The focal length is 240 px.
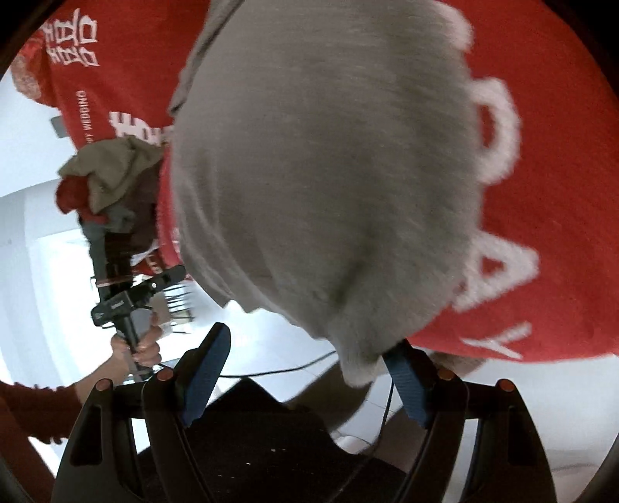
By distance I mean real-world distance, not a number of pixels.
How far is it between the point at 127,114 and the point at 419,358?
3.130ft

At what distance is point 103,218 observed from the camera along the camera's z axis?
71.3 cm

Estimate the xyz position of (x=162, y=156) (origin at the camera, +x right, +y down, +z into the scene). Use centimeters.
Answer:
(-58.8, -44.4, 78.8)

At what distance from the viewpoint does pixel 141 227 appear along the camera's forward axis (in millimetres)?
850

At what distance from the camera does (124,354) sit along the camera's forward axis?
23.4cm

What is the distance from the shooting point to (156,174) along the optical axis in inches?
31.81

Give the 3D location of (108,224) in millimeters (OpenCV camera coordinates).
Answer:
(-818, -164, 738)

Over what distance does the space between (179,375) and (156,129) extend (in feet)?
2.969

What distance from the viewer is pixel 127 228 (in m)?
0.803

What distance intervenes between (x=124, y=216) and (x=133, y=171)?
192mm

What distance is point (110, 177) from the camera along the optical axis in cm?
70.4

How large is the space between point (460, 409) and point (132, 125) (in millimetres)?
1027

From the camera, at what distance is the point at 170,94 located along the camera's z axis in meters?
0.457

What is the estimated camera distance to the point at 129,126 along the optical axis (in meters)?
0.593

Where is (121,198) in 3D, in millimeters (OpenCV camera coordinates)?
(-777, -277, 765)

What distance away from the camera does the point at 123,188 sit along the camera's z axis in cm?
75.9

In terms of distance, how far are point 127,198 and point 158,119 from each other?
0.390 metres
